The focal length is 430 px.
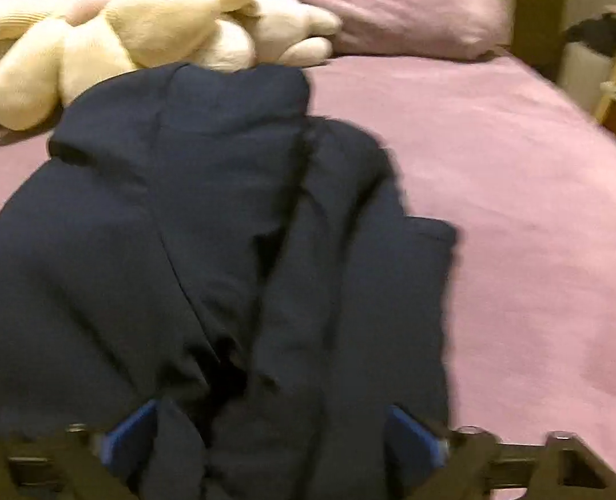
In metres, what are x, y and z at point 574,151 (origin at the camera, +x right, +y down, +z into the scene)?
(0.351, -0.142, 0.478)

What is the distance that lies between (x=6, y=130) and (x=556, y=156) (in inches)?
36.15

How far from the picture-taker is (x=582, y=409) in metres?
0.204

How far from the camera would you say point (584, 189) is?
15.89 inches

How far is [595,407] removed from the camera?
205 mm

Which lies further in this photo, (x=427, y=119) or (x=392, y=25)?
(x=392, y=25)

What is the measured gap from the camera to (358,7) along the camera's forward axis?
755mm

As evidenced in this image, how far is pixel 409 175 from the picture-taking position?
1.340 feet

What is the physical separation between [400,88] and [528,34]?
313.1 centimetres

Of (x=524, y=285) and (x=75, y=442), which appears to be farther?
(x=524, y=285)

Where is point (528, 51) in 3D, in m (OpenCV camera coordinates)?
(1.790, -1.661, 2.879)

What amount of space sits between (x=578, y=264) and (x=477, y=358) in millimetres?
152

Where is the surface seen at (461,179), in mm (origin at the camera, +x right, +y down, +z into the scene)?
(153, -74, 405)

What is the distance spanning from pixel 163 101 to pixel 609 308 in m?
0.353

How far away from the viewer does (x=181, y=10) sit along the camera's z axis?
53.1cm

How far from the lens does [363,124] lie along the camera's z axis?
51.2 centimetres

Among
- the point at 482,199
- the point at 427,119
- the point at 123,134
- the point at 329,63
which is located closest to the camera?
the point at 123,134

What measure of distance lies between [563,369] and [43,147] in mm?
697

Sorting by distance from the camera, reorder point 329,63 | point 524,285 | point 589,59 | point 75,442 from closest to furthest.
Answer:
point 75,442 → point 524,285 → point 329,63 → point 589,59

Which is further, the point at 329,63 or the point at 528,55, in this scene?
the point at 528,55

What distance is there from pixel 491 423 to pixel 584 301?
0.142 m

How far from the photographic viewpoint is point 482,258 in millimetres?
311

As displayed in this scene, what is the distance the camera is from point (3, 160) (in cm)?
54.7
